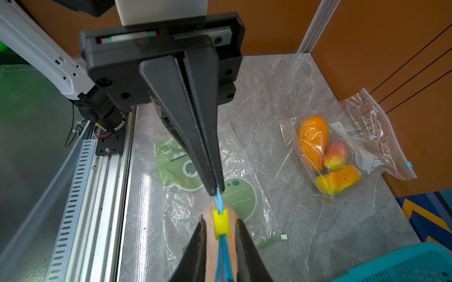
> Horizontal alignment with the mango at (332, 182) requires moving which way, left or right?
Right.
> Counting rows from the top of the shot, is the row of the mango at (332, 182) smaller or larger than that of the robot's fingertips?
Smaller.
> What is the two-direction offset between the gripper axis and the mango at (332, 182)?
Right 267 millimetres / down 175 millimetres.
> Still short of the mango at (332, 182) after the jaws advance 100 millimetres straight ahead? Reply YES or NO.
YES.
